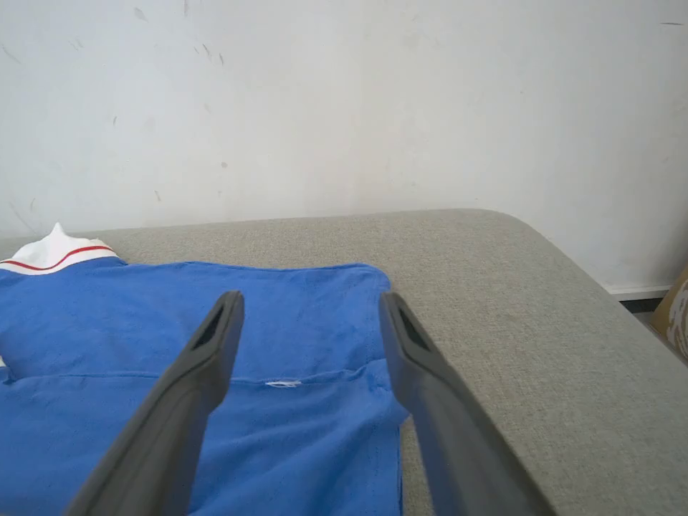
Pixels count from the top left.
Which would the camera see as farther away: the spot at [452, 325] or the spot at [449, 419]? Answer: It's the spot at [452, 325].
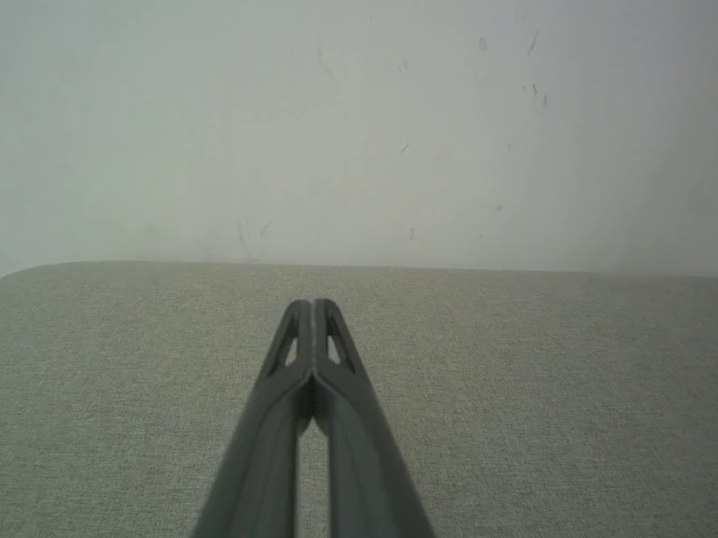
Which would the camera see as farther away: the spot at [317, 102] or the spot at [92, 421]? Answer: It's the spot at [317, 102].
